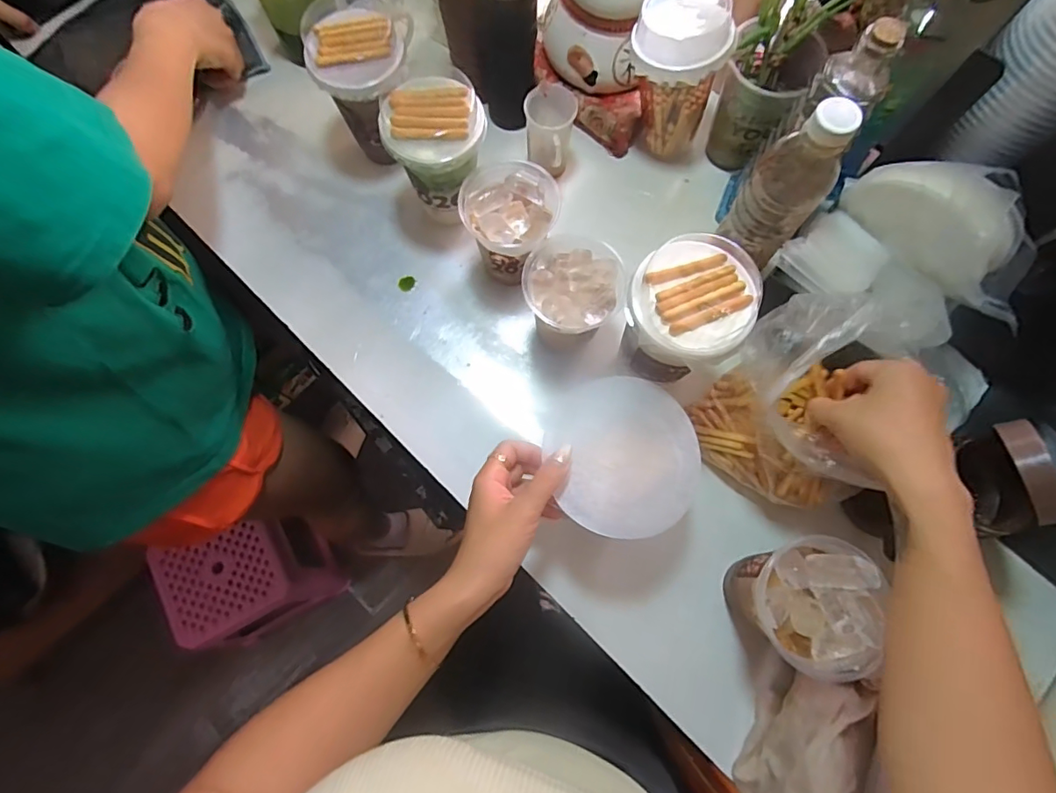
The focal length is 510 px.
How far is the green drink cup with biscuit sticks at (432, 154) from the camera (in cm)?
51.8
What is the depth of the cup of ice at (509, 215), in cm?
51.3
